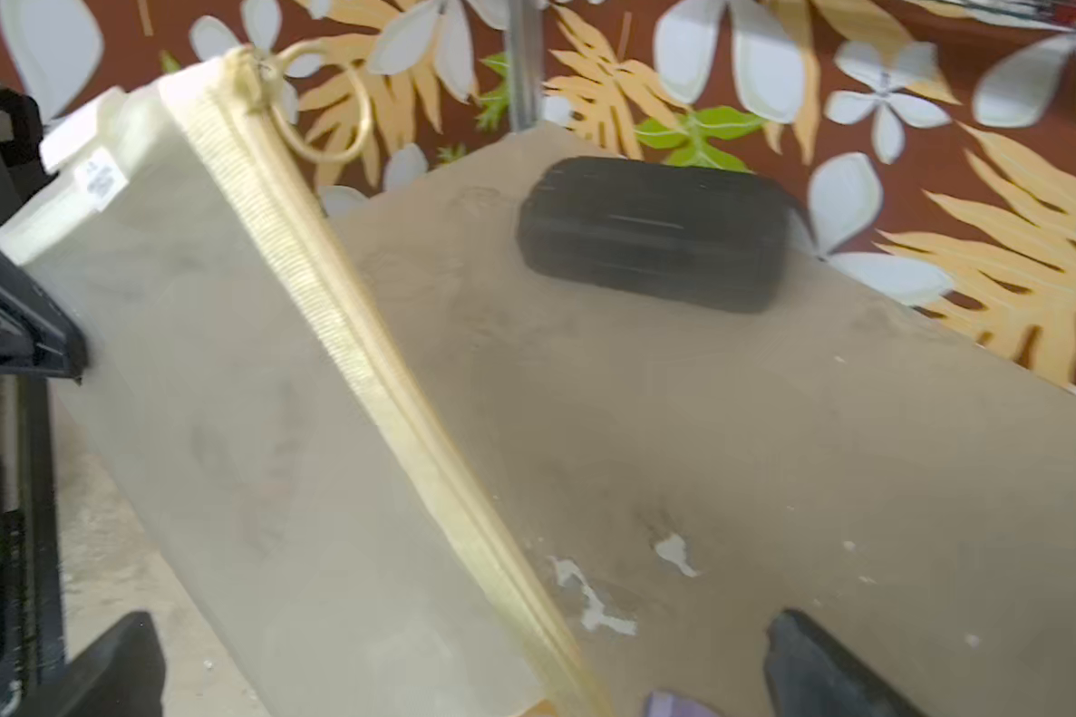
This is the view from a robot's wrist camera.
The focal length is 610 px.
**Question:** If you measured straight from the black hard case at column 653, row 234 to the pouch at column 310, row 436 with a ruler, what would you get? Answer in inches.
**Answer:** 18.5 inches

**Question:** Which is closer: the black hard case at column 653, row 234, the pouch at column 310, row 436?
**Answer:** The pouch

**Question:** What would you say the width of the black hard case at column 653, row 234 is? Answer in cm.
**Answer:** 13.5 centimetres

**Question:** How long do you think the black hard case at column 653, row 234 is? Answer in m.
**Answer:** 0.249 metres

